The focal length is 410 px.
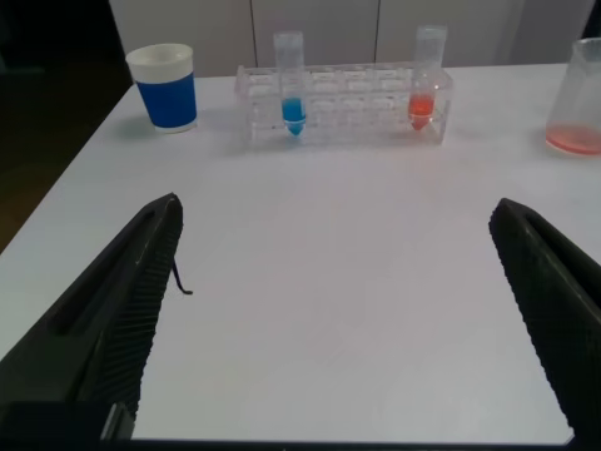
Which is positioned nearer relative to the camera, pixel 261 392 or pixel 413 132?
pixel 261 392

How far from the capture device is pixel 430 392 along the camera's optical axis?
25.2 cm

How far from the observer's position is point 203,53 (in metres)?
1.272

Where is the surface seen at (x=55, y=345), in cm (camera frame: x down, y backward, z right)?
(2.1, -7.1, -4.3)

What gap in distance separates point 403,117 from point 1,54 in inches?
131.59

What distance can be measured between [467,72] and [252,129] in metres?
0.381

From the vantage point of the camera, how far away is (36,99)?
243.3 centimetres

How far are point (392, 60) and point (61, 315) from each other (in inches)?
55.71

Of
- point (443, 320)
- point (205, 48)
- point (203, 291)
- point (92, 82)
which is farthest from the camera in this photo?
point (92, 82)

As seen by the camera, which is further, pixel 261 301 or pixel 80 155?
pixel 80 155

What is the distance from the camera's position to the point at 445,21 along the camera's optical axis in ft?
3.746

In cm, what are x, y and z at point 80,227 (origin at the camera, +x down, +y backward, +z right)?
(0.2, -38.0, -20.8)

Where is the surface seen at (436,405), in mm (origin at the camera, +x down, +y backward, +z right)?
(110, -247, 83)

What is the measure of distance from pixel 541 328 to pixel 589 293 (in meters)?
0.012

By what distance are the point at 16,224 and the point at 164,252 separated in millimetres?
1842

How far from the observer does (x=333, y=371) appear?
26.5 centimetres

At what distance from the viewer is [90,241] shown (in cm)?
36.5

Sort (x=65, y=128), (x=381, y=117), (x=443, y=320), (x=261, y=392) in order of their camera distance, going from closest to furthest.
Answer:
(x=261, y=392)
(x=443, y=320)
(x=381, y=117)
(x=65, y=128)

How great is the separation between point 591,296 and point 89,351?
0.314 ft

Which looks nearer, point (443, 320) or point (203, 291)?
point (443, 320)

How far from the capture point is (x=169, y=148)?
0.485 metres

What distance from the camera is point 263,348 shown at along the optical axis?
0.279 meters

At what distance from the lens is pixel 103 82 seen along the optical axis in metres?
2.588
